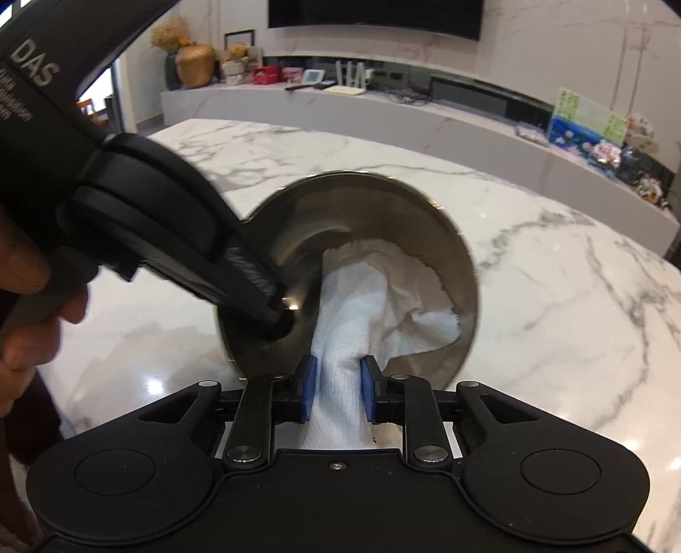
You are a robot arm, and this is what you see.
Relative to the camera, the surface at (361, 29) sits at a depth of 126.6 cm.
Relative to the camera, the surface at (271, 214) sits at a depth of 13.3 cm.
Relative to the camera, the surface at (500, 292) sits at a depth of 26.0 cm.
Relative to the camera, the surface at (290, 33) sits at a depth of 144.1 cm.
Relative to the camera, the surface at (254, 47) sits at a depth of 159.9 cm.
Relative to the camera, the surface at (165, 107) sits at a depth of 196.2 cm.
